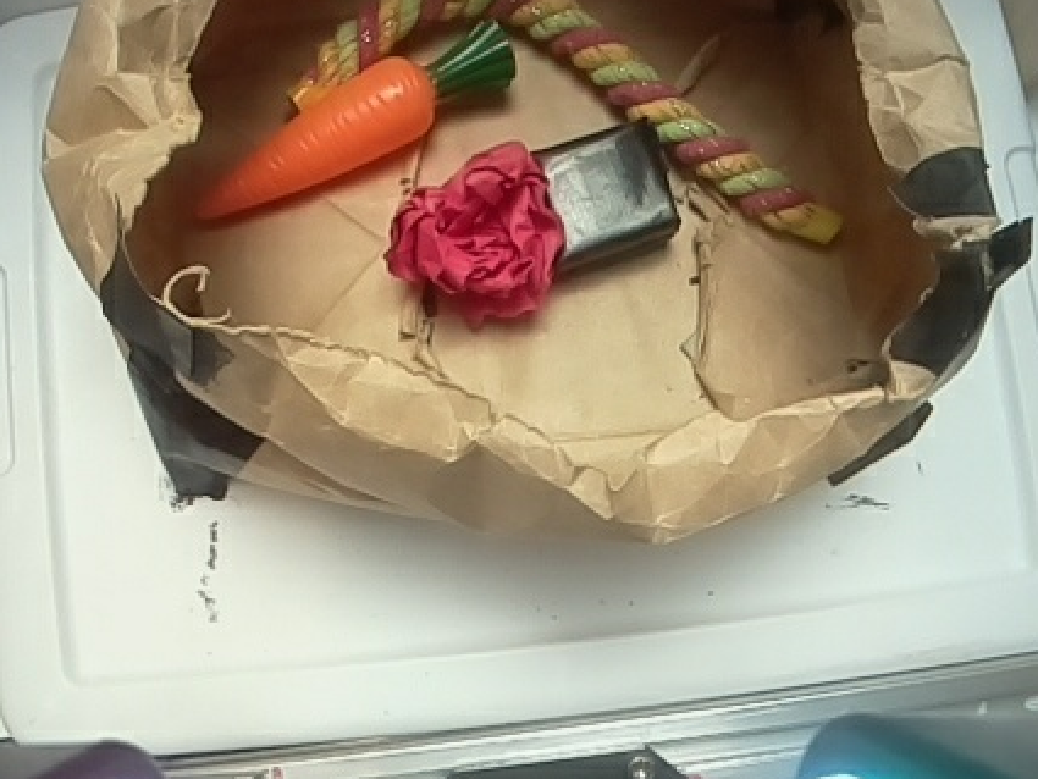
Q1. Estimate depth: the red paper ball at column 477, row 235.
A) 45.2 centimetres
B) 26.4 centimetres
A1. B

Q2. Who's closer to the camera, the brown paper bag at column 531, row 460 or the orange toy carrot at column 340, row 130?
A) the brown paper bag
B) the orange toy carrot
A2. A

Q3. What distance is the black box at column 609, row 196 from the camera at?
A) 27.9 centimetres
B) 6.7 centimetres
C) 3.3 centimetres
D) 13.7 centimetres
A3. A

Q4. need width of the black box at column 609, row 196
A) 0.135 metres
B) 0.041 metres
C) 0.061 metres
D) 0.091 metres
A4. B

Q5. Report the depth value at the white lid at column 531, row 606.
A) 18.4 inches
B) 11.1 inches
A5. B

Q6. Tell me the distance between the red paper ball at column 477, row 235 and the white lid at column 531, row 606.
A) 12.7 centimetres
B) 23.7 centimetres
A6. A

